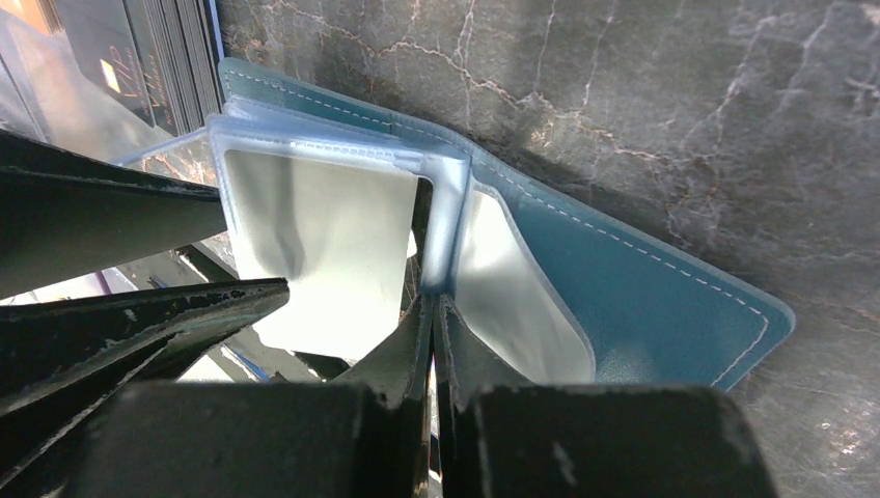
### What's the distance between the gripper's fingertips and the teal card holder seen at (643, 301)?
Approx. 6.8 cm

